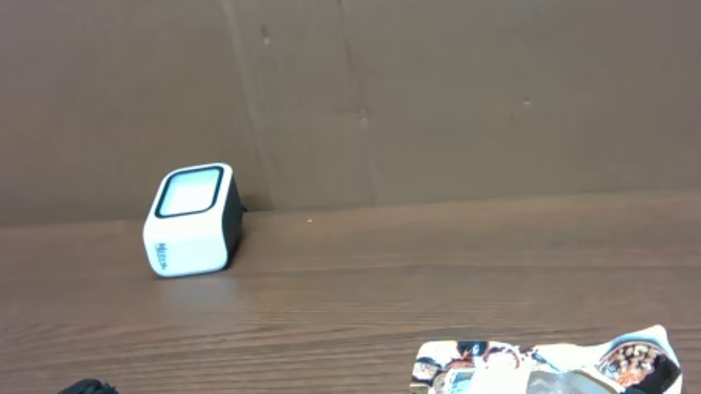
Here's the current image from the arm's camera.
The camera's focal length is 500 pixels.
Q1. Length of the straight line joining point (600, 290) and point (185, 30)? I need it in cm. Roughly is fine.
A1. 55 centimeters

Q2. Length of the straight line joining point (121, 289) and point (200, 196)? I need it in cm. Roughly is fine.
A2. 13 centimeters

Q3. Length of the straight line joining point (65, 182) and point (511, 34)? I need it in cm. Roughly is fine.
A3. 68 centimeters

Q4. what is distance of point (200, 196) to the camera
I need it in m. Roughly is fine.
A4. 0.58 meters

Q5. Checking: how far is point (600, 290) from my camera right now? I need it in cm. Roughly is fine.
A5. 41 centimeters

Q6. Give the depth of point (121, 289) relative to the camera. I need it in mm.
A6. 566 millimeters

